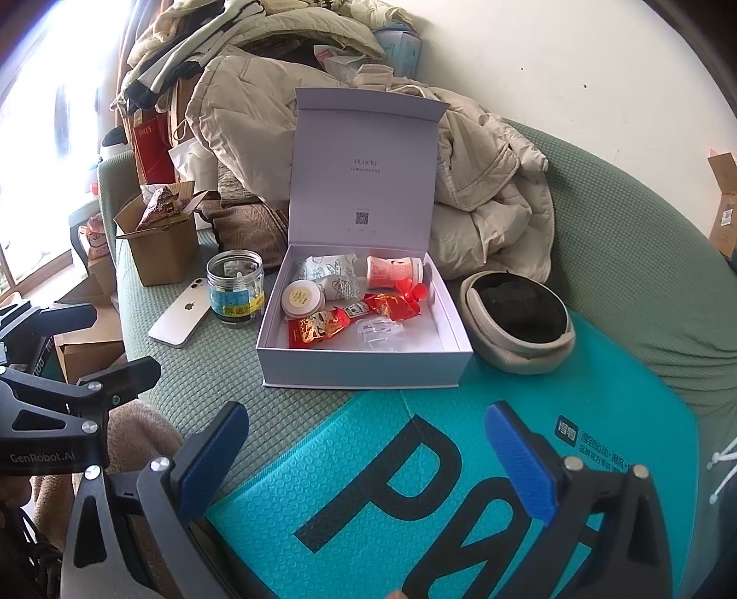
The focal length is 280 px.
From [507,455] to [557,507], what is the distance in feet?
0.108

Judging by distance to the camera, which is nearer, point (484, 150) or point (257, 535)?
point (257, 535)

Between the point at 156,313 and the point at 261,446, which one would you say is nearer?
the point at 261,446

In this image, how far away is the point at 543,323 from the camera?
33.3 centimetres

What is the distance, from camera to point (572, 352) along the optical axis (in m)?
0.384

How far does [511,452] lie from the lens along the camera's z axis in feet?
0.268

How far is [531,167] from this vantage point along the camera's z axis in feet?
1.371

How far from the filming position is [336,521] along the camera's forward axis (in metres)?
0.195

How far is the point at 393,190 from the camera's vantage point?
403 millimetres

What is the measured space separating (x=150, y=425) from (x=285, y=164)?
38.1cm

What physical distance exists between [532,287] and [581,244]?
204mm

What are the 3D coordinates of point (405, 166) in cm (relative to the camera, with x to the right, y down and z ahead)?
(6.2, -23.6, 39.0)

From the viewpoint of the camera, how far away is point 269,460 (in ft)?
0.763

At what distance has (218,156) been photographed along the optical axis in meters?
0.345

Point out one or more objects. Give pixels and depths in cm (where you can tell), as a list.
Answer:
- beige cap (518, 323): 32.8 cm
- glass jar (234, 288)
- round tin (302, 297): 35.8 cm
- open white gift box (364, 367): 28.1 cm
- teal mailer (461, 484): 23.0 cm
- pink cup (394, 272): 41.1 cm

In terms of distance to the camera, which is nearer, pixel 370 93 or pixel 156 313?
pixel 370 93

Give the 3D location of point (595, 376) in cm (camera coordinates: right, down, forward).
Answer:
(38.2, 9.6, 34.8)

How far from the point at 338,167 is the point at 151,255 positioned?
1.088ft
